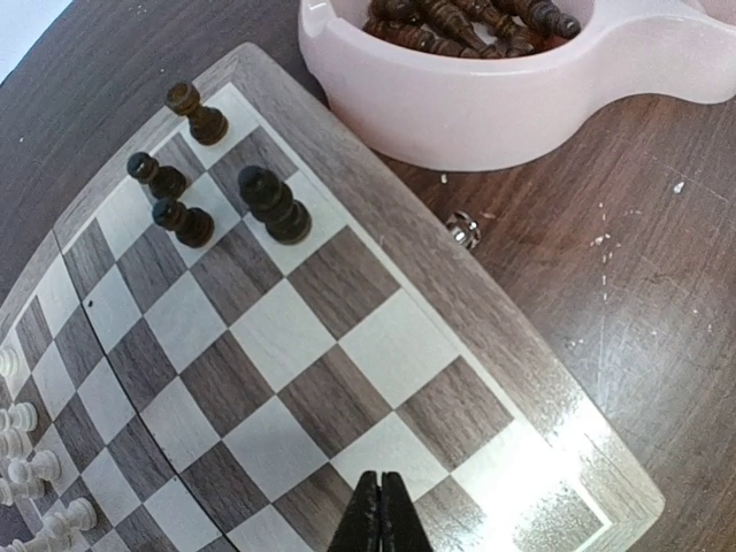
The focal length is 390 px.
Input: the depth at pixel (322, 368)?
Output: 13.2 centimeters
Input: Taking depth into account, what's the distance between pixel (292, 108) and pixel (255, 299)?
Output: 8.1 centimeters
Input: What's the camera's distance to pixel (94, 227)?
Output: 15.2 centimeters
